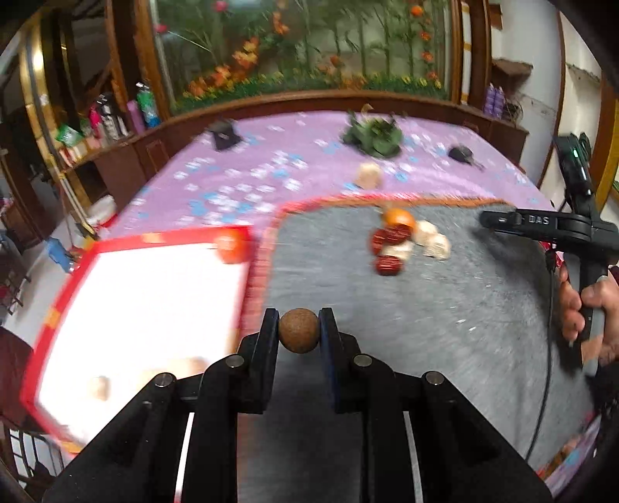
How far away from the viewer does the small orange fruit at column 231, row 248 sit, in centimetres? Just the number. 22.8
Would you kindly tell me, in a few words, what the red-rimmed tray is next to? The grey mat, on its left
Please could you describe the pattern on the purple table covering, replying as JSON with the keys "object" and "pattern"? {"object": "purple table covering", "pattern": "scattered white and blue flower-like shapes"}
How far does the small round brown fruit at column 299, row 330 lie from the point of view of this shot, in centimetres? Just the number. 10.6
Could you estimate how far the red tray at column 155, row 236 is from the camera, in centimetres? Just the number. 25.8
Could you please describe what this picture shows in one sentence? A black two-fingered gripper holds a small round brown object above a table with a grey mat, a red-rimmed white tray and several small food-like items, while a hand holds another black device at the right.
